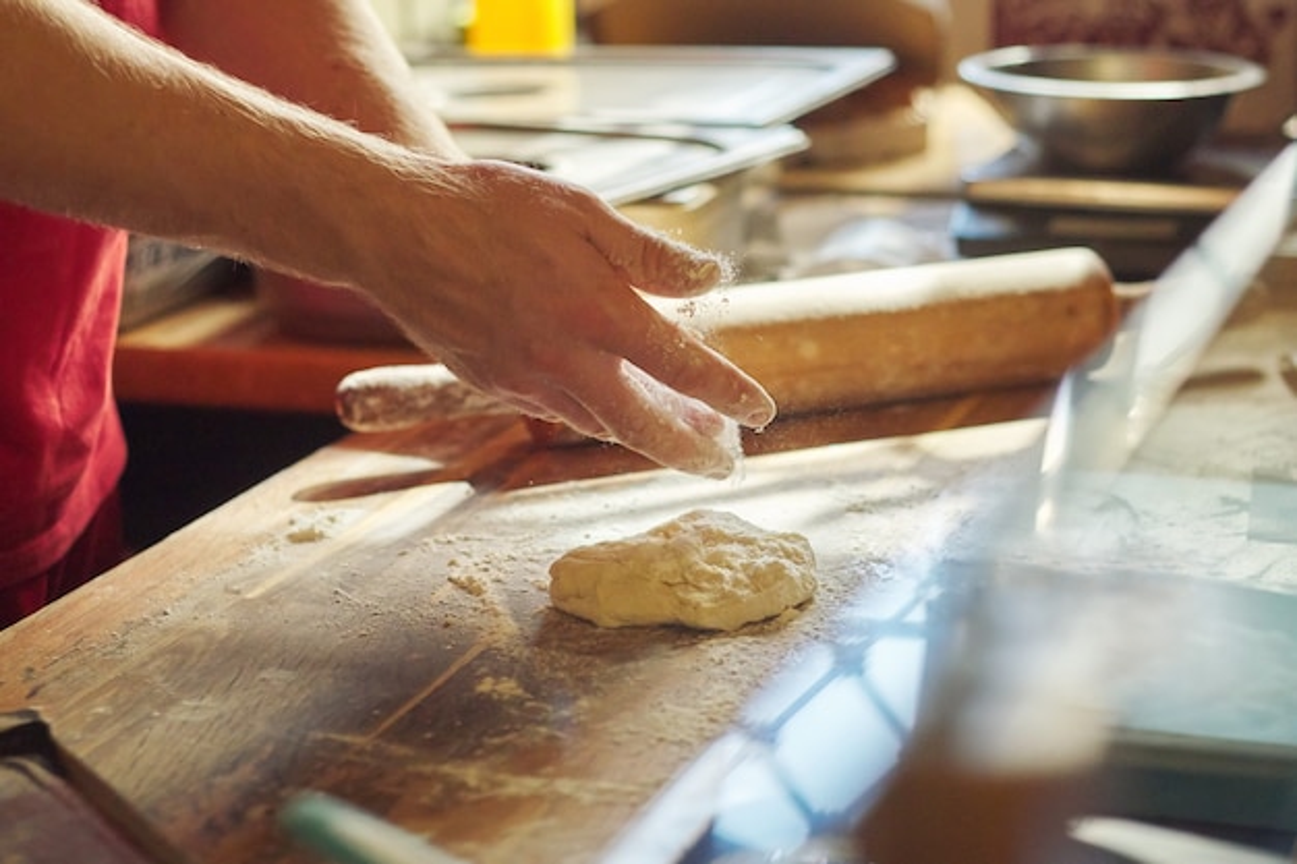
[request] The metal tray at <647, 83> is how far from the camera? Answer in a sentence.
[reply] In this image, the depth of the metal tray at <647, 83> is roughly 174.7 centimeters.
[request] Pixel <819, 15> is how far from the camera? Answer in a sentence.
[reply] The distance between the lens and pixel <819, 15> is 198.7 centimeters.
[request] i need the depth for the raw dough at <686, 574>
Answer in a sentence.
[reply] The raw dough at <686, 574> sits 101.9 centimeters from the camera.
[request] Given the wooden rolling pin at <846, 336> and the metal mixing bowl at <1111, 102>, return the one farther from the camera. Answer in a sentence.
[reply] Between the wooden rolling pin at <846, 336> and the metal mixing bowl at <1111, 102>, the object deeper in the scene is the metal mixing bowl.
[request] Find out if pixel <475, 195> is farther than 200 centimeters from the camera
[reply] no
